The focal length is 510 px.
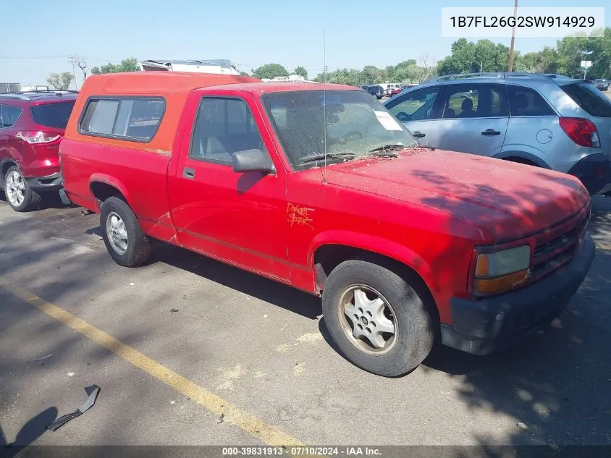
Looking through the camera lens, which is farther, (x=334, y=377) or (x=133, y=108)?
(x=133, y=108)

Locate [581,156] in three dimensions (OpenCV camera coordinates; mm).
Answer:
(3233, -847, 5924)

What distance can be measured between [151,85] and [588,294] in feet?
14.9

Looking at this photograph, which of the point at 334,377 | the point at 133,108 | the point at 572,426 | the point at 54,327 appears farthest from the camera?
the point at 133,108

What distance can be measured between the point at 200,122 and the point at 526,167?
9.00ft

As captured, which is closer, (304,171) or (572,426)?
(572,426)

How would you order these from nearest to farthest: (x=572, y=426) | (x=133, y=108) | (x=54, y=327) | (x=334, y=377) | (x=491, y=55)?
(x=572, y=426) < (x=334, y=377) < (x=54, y=327) < (x=133, y=108) < (x=491, y=55)

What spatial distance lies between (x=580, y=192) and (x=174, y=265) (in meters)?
4.13

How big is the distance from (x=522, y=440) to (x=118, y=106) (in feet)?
15.8

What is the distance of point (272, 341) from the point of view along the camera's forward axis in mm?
3969

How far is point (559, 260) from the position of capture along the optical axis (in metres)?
3.35

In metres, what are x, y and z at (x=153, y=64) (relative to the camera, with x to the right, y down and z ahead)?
(-2.15, -2.33, 7.17)

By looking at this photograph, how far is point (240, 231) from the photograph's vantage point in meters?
4.04

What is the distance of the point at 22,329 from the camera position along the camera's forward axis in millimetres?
4299

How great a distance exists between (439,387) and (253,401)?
122cm

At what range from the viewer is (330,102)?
4.33 meters

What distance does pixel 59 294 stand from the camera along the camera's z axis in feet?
16.5

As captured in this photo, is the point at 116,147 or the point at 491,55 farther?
the point at 491,55

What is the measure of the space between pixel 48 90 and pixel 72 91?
0.67m

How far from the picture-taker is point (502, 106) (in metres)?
6.52

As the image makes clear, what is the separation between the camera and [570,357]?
3.56 metres

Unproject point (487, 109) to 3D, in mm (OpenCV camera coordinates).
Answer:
(2400, -1575, 6670)

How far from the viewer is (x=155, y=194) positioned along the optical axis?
4.74 meters
